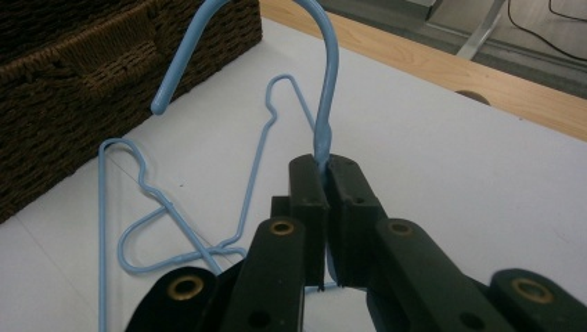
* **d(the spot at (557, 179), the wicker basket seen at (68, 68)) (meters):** 0.44
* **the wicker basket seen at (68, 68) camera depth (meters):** 0.25
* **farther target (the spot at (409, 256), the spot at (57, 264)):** spot at (57, 264)
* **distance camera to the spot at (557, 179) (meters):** 0.28
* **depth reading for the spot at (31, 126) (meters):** 0.25
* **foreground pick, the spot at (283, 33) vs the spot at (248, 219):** spot at (248, 219)
